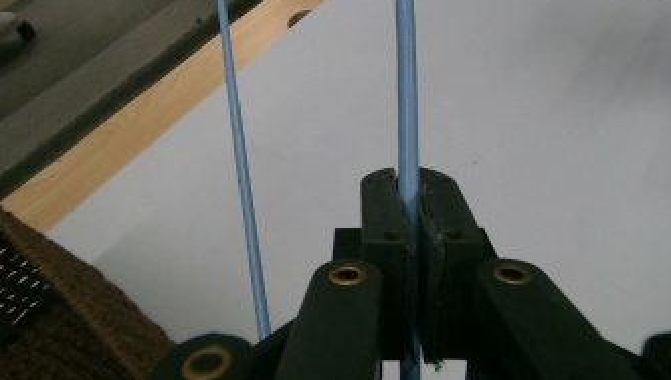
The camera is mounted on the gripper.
### How far does the spot at pixel 370,45 lie from the point of view of this shot? Use millimeters. Digits only.
487

### Camera-wise, the spot at pixel 619,33 or the spot at pixel 556,158, which is closer?
spot at pixel 556,158

### how far away is the spot at pixel 625,85 from the camera in this shot
Use millimeters. Digits only.
411

### depth from camera for the spot at pixel 195,298
Use millimeters. Digits only.
352

### Could you estimate how far the spot at pixel 247,330 is from the camera? Use millimeters. Digits only.
332

### Estimate the real-world distance between the spot at pixel 556,158 and the spot at pixel 625,85. Use millimeters. Digits only.
120

